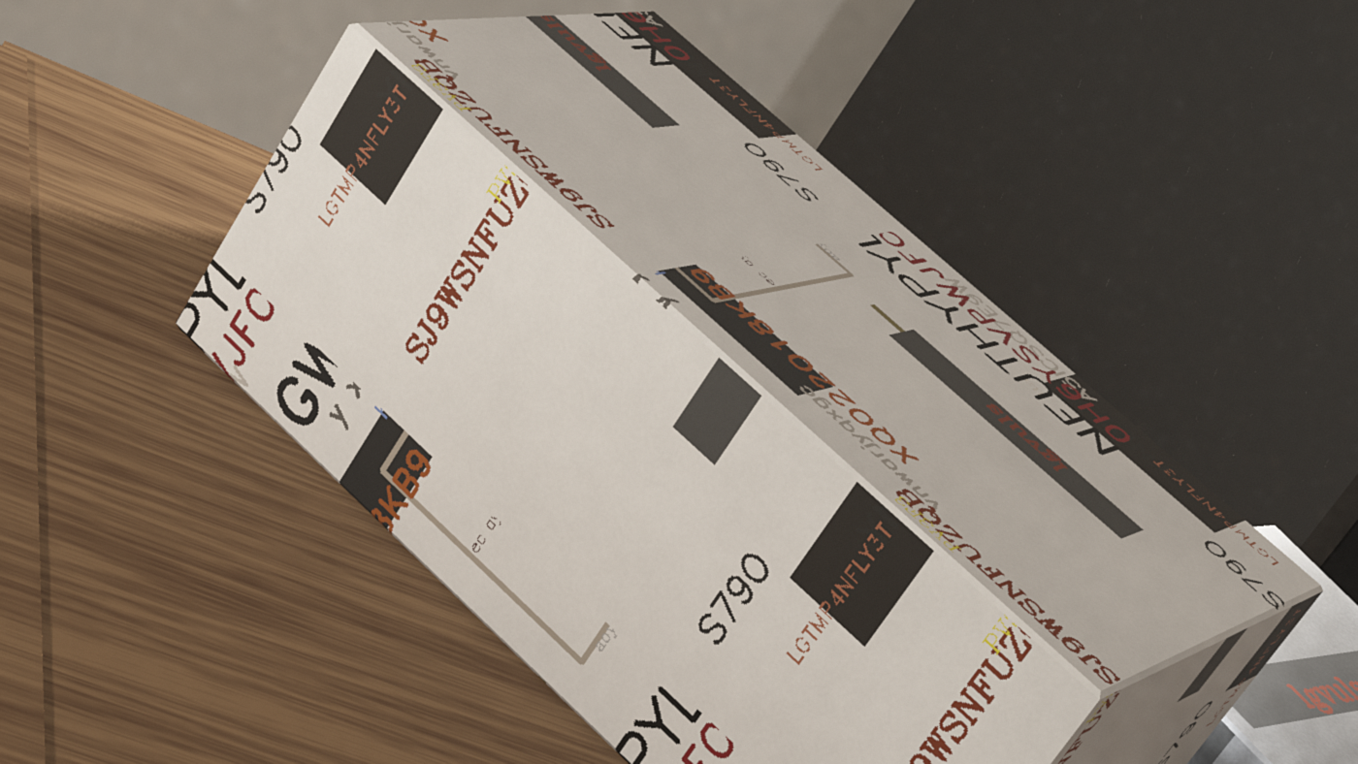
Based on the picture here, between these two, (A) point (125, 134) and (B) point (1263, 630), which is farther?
(A) point (125, 134)

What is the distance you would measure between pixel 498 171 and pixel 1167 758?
0.487ft

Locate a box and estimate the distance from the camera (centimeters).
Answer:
[718,420], 51.0 centimeters

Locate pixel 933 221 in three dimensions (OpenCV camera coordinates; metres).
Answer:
(0.186, -0.117, 2.480)

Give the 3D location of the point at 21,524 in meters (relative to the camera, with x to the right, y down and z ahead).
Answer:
(-0.094, 0.020, 0.489)

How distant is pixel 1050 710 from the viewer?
1.600ft

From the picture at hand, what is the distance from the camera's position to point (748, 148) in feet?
1.915

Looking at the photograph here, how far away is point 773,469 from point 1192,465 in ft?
6.347

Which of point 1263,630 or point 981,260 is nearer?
point 1263,630

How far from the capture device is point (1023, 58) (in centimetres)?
242.9

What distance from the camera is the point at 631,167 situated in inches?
21.61

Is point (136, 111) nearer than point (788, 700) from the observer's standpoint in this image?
No

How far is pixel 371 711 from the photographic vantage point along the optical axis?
0.500 metres

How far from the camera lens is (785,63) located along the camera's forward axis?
3296 mm

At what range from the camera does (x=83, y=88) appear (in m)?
0.614

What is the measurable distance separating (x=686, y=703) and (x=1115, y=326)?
6.335 feet

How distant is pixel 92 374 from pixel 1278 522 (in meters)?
1.921

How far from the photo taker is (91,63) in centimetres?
343.3
